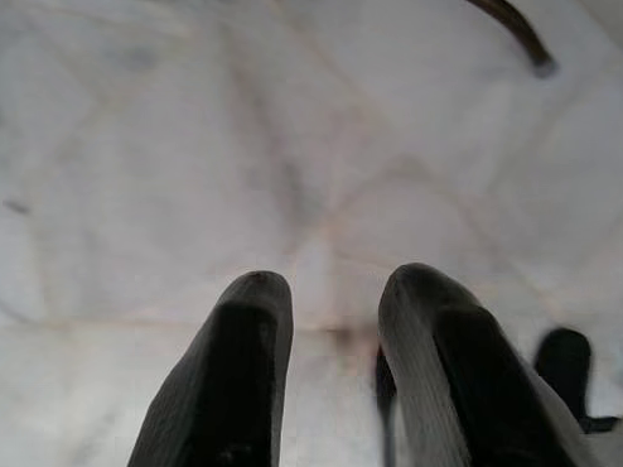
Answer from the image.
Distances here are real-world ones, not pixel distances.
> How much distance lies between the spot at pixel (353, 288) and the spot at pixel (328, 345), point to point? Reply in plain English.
The distance separating the spot at pixel (353, 288) and the spot at pixel (328, 345) is roughly 7.6 cm.
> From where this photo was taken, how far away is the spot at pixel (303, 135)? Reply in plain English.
The spot at pixel (303, 135) sits 64.1 cm from the camera.
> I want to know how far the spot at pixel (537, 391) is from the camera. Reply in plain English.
From the viewpoint of this photo, the spot at pixel (537, 391) is 6.4 cm away.
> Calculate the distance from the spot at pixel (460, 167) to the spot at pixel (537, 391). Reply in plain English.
The estimated distance from the spot at pixel (537, 391) to the spot at pixel (460, 167) is 60.4 cm.
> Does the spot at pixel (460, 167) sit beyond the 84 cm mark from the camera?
No.
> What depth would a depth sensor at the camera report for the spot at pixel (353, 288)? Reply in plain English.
The spot at pixel (353, 288) sits 62.9 cm from the camera.
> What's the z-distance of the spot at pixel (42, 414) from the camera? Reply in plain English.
In this image, the depth of the spot at pixel (42, 414) is roughly 61.6 cm.
